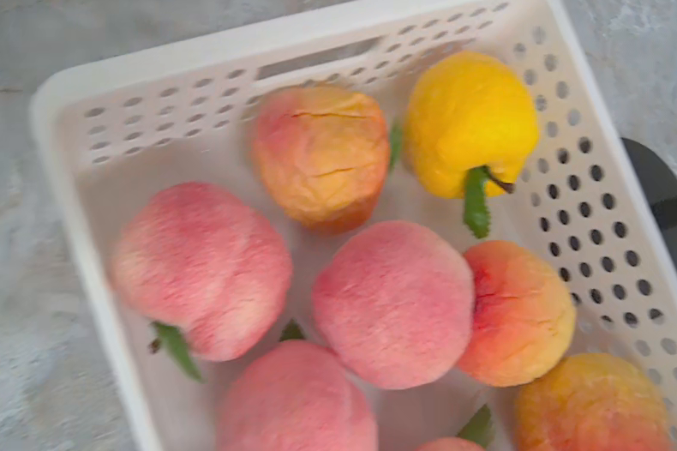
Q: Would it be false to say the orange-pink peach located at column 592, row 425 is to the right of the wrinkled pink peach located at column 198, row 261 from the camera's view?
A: no
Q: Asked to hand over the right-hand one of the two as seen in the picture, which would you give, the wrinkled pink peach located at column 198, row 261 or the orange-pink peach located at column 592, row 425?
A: the orange-pink peach
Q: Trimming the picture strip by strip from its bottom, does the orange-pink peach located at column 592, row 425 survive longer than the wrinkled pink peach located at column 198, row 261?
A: no
